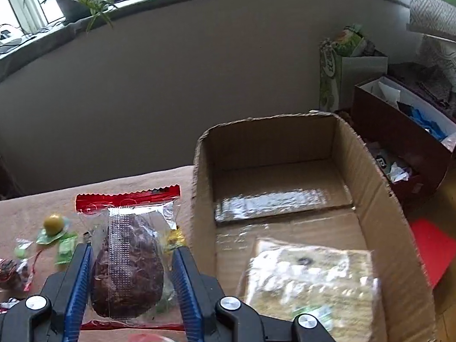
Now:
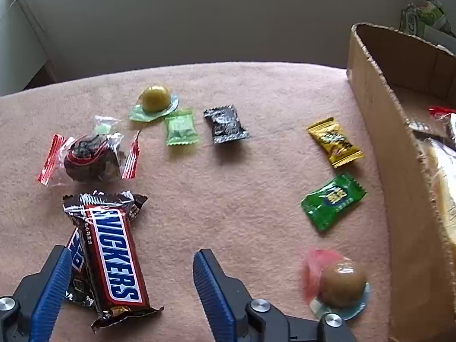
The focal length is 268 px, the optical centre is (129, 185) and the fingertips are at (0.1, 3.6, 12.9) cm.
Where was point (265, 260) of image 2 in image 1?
[107, 340]
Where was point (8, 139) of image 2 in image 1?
out of view
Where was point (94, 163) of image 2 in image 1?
[9, 280]
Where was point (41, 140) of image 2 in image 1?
out of view
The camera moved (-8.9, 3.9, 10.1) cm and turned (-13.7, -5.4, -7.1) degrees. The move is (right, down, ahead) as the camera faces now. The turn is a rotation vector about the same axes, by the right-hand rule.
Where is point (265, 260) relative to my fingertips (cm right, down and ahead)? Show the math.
Match in image 1: (107, 340)
Lens distortion: too large to triangulate
Estimated depth ≈ 13.1 cm
Right of the camera ≈ 7.6 cm
Down from the camera ≈ 4.2 cm
From the fingertips = (right, down, depth) - fingertips = (7.6, 4.2, 13.1) - (0.1, 3.6, 12.9) = (7.5, 0.6, 0.2) cm
Would the fingertips close on that exact spot? no
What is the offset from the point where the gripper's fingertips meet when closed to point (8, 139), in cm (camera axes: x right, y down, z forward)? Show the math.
Match in image 1: out of view, so can't triangulate
Estimated depth ≈ 29.3 cm
Right of the camera ≈ -14.4 cm
Down from the camera ≈ -5.5 cm
From the fingertips = (right, down, depth) - fingertips = (-14.4, -5.5, 29.3) - (0.1, 3.6, 12.9) = (-14.5, -9.1, 16.4) cm
Would the fingertips close on that exact spot? no
